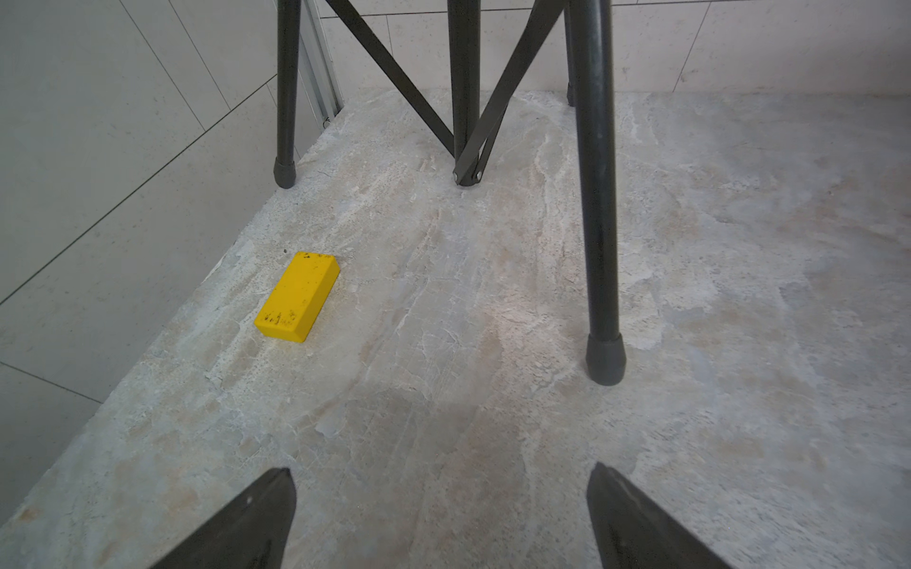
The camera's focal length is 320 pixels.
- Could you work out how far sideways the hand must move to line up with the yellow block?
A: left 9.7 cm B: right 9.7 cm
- A
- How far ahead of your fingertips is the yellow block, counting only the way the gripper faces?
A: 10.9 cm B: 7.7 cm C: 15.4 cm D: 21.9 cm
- A
